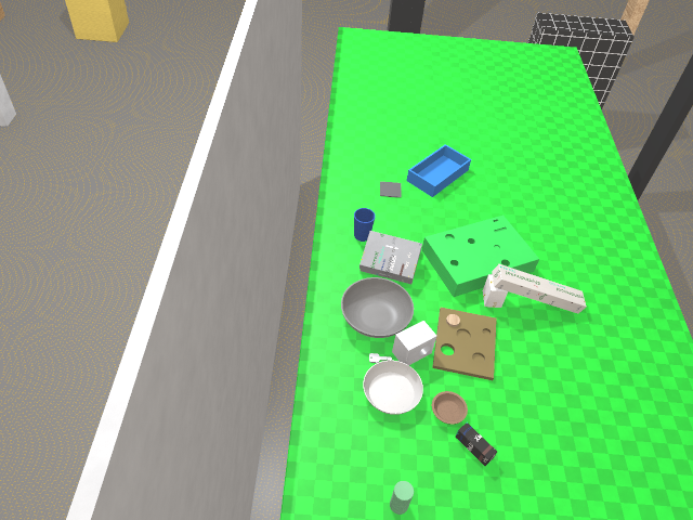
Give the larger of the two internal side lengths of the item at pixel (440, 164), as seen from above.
148mm.
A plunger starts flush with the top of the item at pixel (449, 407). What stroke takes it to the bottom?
12mm.
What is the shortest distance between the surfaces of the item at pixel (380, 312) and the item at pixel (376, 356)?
31mm.
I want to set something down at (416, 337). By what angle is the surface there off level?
0 degrees.
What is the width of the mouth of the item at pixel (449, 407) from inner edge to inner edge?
58mm.
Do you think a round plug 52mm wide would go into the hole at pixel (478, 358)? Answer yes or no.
No.
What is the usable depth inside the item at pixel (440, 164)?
32mm.
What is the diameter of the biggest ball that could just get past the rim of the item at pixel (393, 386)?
110mm.
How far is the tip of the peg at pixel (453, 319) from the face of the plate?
7mm.
